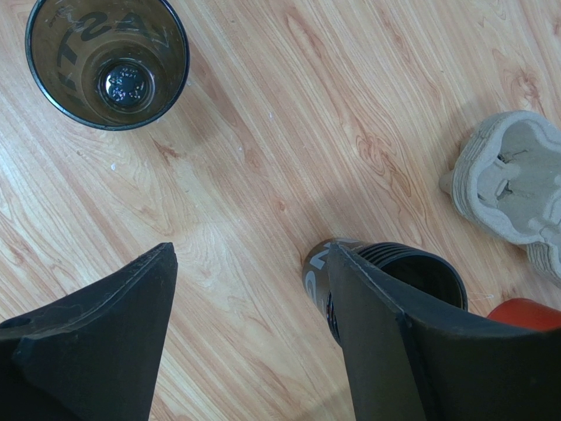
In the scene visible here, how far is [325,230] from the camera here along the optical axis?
361mm

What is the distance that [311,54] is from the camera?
0.339 meters

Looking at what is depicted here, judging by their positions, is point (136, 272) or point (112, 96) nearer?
point (136, 272)

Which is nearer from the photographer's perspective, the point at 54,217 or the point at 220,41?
the point at 54,217

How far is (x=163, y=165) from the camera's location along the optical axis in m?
0.311

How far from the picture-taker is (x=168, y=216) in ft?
1.039

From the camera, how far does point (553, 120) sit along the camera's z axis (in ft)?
1.402

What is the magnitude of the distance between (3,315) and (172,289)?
0.781 ft

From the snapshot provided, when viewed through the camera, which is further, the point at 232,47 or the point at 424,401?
the point at 232,47

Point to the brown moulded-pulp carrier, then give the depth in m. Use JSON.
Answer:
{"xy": [512, 175], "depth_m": 0.387}

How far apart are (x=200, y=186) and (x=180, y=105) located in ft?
0.230

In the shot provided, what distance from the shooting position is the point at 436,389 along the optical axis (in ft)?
0.214

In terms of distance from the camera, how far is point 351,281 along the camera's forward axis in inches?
4.63

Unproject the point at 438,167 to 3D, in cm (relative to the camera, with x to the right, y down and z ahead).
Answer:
(15.9, -4.3, 39.1)

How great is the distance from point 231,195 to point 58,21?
7.01 inches

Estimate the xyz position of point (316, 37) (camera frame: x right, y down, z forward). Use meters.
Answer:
(0.032, -0.155, 0.339)

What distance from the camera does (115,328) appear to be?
0.275 ft

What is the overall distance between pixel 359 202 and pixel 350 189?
0.053 ft
